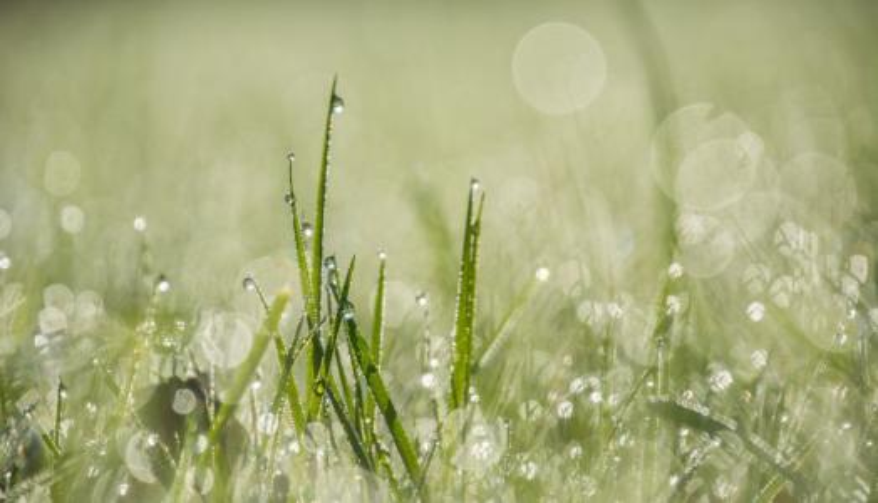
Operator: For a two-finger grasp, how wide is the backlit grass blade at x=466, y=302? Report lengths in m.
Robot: roughly 0.003 m
